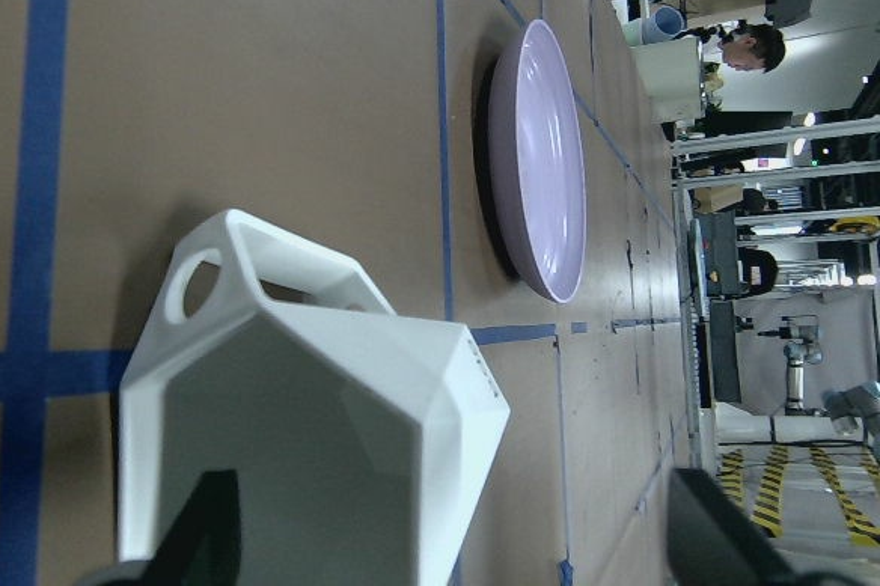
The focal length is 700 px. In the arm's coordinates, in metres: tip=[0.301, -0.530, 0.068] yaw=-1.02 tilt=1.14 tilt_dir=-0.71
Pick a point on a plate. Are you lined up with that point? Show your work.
Plate: pixel (537, 164)
Spot straight below the gripper: (455, 477)
Gap right in the image ≈ 0.358 m
Gap up in the image ≈ 0.168 m
Image right, in the arm's axes = (cos(yaw), sin(yaw)) = (cos(-1.02), sin(-1.02)) = (0.523, -0.852)
Image up, in the arm's axes = (-sin(yaw), cos(yaw)) = (0.852, 0.523)
Move = gap right * image right + gap up * image up = 0.358 * (0.523, -0.852) + 0.168 * (0.852, 0.523) = (0.330, -0.217) m
New position = tip + move = (0.301, -0.530) + (0.330, -0.217) = (0.631, -0.747) m
Distance to move = sqrt(0.330^2 + (-0.217)^2) = 0.395 m
Lined up (within 0.02 m)? 0.395 >= 0.02, so no
